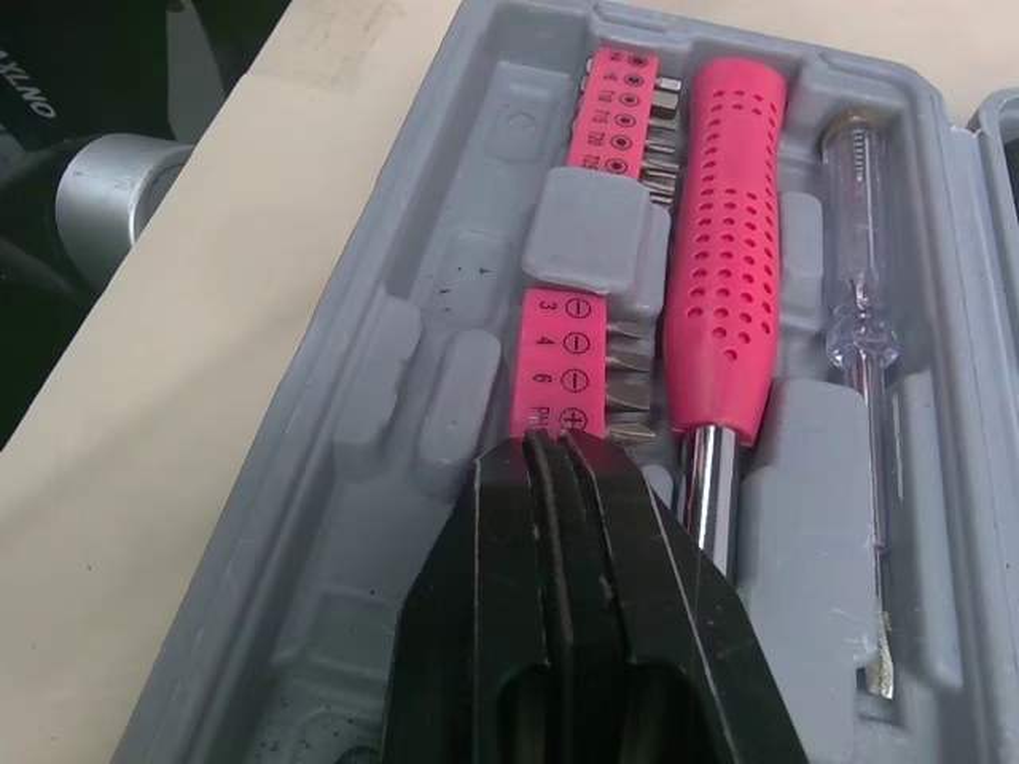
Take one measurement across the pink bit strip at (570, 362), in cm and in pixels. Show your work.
Actual size ≈ 1.5 cm
Edge pixels: (518, 362), (605, 362)
Size in the image = 605 − 518 = 87 px
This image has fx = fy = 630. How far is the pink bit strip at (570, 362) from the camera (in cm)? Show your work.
Distance = focal length × actual size / size in the image = 630 × 1.5 / 87 = 10.9 cm
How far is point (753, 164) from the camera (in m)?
0.134
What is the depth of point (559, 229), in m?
0.119
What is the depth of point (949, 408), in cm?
11.1
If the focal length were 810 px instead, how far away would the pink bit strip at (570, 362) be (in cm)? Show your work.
Distance = focal length × actual size / size in the image = 810 × 1.5 / 87 = 14.0 cm
